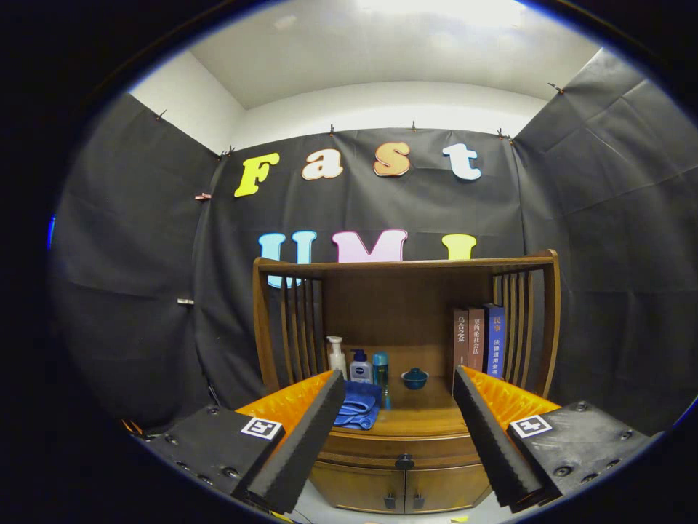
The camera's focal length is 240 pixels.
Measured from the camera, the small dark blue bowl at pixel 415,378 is 538 millimetres away.
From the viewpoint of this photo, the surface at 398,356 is 669 millimetres away.
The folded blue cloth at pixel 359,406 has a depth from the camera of 401 millimetres.
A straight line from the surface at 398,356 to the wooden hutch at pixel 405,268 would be 421 millimetres long.
